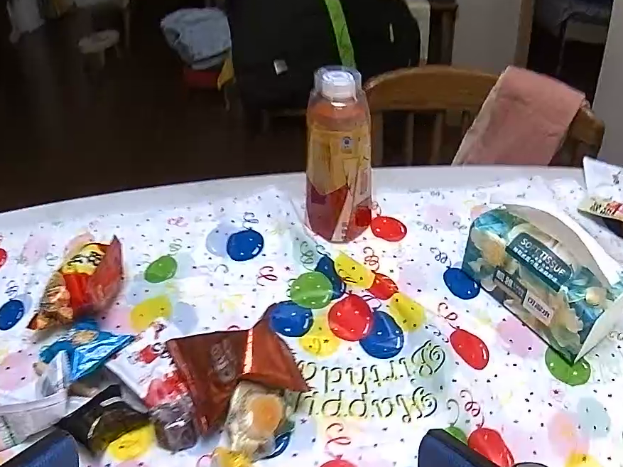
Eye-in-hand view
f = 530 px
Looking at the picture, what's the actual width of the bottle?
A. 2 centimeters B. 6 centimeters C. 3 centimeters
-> B.
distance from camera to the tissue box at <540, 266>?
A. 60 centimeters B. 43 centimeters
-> B.
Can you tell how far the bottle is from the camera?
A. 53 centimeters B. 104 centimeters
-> A.
